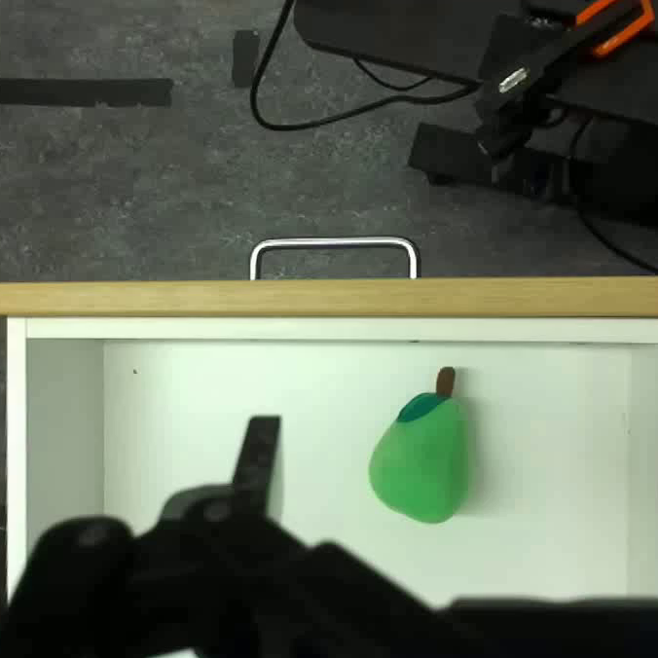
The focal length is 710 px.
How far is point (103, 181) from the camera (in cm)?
131.1
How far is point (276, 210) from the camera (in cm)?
123.8
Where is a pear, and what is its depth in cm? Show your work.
Location: (423, 462)
Endpoints: (419, 394), (419, 521)
Span in pixels = 521 − 394 = 127 px
Real span ≈ 7.4 cm
Distance from the camera = focal length × real span ÷ span in pixels = 710 × 7.4 ÷ 127 = 41.4 cm
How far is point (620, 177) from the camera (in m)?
0.858
